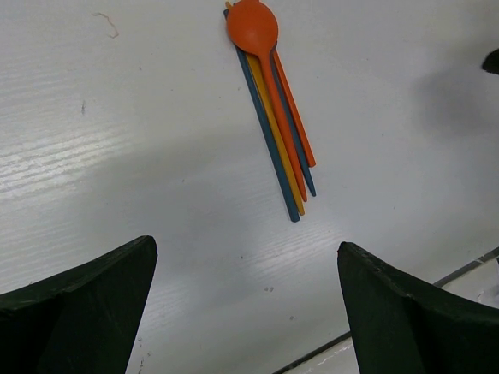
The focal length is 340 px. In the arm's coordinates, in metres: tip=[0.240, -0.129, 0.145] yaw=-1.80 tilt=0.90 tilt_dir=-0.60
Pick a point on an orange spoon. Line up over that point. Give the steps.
Orange spoon: pixel (252, 23)
Where the gripper would land: (184, 218)
Gap right in the image ≈ 0.050 m
Gap up in the image ≈ 0.153 m
Image right, in the arm's axes = (cos(yaw), sin(yaw)) = (cos(-1.80), sin(-1.80)) = (-0.227, -0.974)
Image up, in the arm's axes = (-sin(yaw), cos(yaw)) = (0.974, -0.227)
Move = gap right × image right + gap up × image up = 0.050 × (-0.227, -0.974) + 0.153 × (0.974, -0.227) = (0.138, -0.083) m
Target = tip + move = (0.240, -0.129) + (0.138, -0.083) = (0.378, -0.212) m
Length of the move = √(0.138² + (-0.083)²) = 0.161 m
Lined up to begin with (within 0.02 m)? 0.161 ≥ 0.02, so no
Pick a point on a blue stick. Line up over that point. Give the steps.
Blue stick: pixel (284, 183)
Where the gripper would land: (184, 218)
Gap right in the image ≈ 0.089 m
Gap up in the image ≈ 0.028 m
Image right, in the arm's axes = (cos(yaw), sin(yaw)) = (cos(-1.80), sin(-1.80)) = (-0.227, -0.974)
Image up, in the arm's axes = (-sin(yaw), cos(yaw)) = (0.974, -0.227)
Move = gap right × image right + gap up × image up = 0.089 × (-0.227, -0.974) + 0.028 × (0.974, -0.227) = (0.007, -0.093) m
Target = tip + move = (0.240, -0.129) + (0.007, -0.093) = (0.247, -0.222) m
Length of the move = √(0.007² + (-0.093)²) = 0.093 m
Lined up to begin with (within 0.02 m)? 0.093 ≥ 0.02, so no
